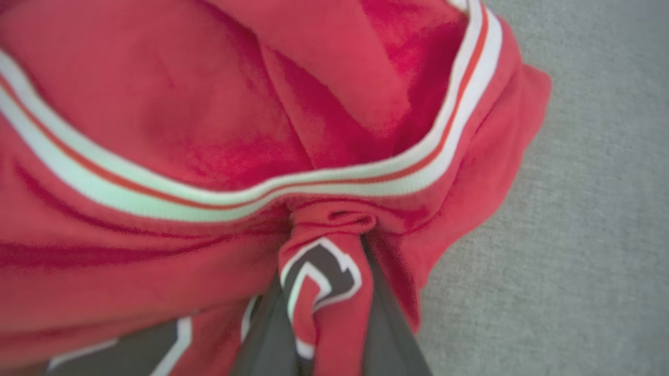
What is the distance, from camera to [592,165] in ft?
0.357

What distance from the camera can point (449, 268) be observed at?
0.096m

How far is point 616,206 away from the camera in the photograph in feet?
0.354

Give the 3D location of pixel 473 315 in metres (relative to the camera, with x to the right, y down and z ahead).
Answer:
(0.053, 0.044, 0.096)

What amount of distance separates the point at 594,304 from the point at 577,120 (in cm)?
8.1

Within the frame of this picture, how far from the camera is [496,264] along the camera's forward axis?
0.323 feet

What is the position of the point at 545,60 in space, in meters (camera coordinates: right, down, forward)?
(0.098, -0.065, 0.114)

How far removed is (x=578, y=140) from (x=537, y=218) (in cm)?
4.4

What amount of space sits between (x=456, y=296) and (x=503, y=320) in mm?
22

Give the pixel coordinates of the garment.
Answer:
(157, 104)

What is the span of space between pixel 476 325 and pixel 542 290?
32 millimetres

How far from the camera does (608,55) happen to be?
0.122 metres

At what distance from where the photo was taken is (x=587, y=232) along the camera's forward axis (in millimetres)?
105

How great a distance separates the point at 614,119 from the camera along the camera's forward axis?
0.115m

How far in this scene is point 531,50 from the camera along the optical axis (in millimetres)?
114
